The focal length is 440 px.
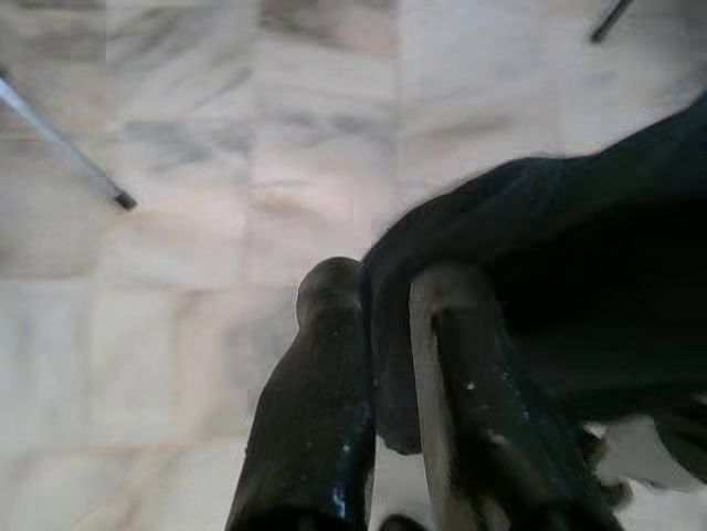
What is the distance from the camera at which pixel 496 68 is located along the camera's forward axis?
2.833 feet

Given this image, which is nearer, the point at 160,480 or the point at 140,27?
the point at 160,480

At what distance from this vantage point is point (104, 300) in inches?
29.16

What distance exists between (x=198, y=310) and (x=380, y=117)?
1.585 ft

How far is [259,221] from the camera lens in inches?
30.48

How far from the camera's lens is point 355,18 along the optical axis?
2.960ft

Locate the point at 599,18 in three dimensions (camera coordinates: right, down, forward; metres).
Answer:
(0.513, -0.521, 0.894)

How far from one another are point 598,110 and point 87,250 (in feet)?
3.228

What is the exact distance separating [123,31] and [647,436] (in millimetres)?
1095

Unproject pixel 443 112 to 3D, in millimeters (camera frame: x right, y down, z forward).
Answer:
(178, -303, 841)

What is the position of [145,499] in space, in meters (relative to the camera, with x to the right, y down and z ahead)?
(-0.294, 0.327, 0.631)

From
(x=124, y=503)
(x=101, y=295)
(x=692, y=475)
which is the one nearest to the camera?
(x=692, y=475)

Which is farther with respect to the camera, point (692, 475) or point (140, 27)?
point (140, 27)

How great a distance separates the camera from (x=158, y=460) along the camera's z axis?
2.120 feet

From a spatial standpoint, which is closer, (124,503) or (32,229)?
(124,503)

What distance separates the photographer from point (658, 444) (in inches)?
14.17

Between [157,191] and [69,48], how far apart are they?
0.389 m

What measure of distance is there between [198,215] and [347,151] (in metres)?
0.294

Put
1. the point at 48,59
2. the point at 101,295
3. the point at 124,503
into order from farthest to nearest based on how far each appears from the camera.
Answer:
1. the point at 48,59
2. the point at 101,295
3. the point at 124,503

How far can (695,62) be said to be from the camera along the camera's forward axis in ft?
2.855

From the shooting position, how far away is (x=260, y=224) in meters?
0.773

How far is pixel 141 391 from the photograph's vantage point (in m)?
0.676

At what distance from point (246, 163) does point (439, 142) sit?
1.180 feet
